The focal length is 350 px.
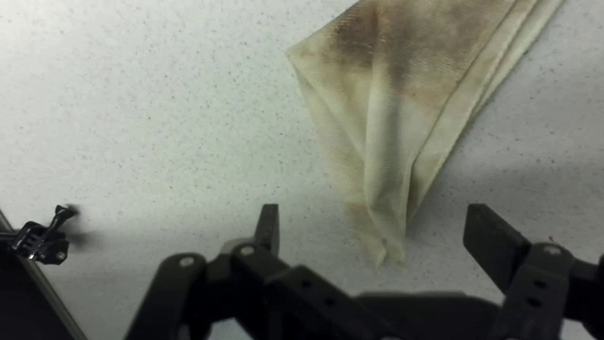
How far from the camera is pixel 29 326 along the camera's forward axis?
1.632 feet

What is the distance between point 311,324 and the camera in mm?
82

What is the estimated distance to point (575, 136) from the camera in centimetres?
24.9

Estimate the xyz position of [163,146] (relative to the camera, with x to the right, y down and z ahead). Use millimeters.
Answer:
(-133, -23, 328)

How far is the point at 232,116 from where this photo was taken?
30.0 cm

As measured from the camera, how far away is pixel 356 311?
0.261ft

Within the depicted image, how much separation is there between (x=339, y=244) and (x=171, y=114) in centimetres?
19.6

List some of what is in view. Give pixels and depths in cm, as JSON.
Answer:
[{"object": "towel", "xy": [401, 71], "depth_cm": 25.3}, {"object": "black fitting", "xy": [40, 240], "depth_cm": 36.8}, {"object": "speckled tabletop", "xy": [179, 132], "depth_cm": 31.7}]

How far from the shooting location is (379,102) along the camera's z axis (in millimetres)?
264

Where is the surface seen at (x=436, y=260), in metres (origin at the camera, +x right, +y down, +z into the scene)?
(0.121, 0.082, 0.315)

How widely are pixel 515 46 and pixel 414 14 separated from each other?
71 millimetres

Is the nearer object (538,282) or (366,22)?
(538,282)

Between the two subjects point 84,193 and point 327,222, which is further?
point 84,193

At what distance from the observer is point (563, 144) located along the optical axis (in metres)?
0.253

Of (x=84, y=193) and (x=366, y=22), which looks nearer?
(x=366, y=22)

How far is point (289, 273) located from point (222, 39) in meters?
0.229

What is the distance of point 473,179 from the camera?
27.6cm

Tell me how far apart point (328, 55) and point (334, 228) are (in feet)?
0.509
